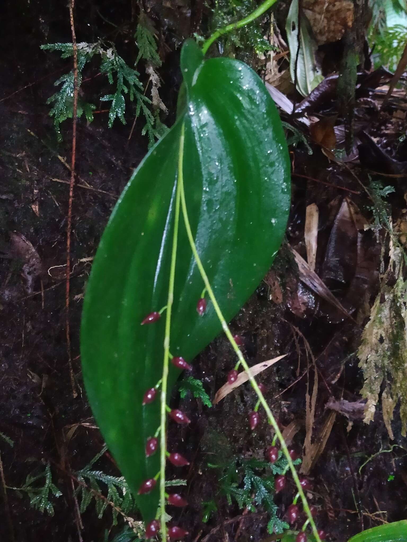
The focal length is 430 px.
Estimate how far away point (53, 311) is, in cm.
17.6
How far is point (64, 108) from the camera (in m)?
0.168
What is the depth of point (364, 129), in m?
0.218
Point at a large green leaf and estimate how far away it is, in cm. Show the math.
Pixel: (142, 248)
Opposite edges: (110, 446), (250, 69)
Size in the image = sqrt((250 - 110)**2 + (446 - 69)**2) = 402 px
True size ~ 12.6 cm
Depth = focal length * true size / size in the image = 430 * 12.6 / 402 = 13.5 cm
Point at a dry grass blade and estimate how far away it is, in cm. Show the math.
Pixel: (244, 378)
Opposite edges: (212, 401), (286, 354)
Size in the image = sqrt((286 - 212)**2 + (401 - 354)**2) = 88 px
True size ~ 4.0 cm
Depth = focal length * true size / size in the image = 430 * 4.0 / 88 = 19.5 cm
